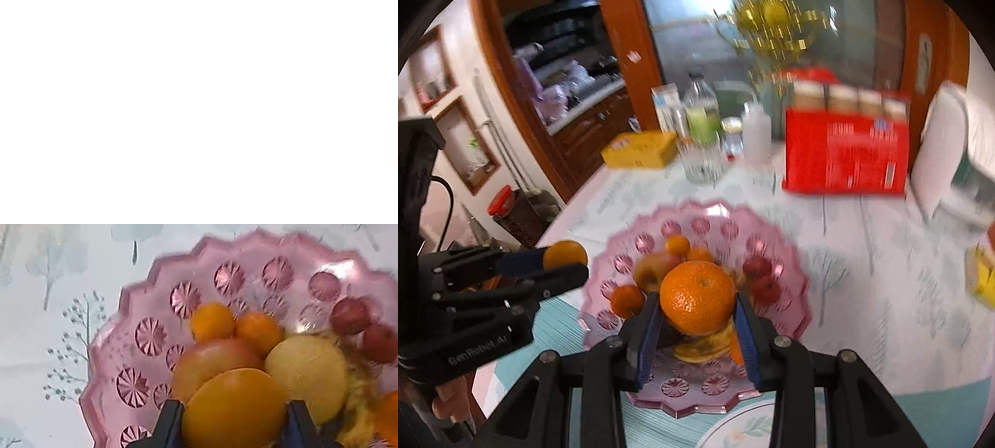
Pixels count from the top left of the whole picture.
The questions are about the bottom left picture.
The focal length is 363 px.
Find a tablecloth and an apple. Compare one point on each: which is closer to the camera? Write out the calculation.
Tablecloth: pixel (6, 273), depth ≈ 34.7 cm
Apple: pixel (212, 362), depth ≈ 23.7 cm
Depths: 23.7 < 34.7
Closer to the camera: apple
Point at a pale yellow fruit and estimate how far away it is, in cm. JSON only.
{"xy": [308, 378], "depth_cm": 23.4}
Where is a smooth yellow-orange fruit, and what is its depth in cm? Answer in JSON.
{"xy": [234, 418], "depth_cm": 10.6}
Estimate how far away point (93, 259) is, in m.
0.365
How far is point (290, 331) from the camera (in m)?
0.320
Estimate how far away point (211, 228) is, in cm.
40.0
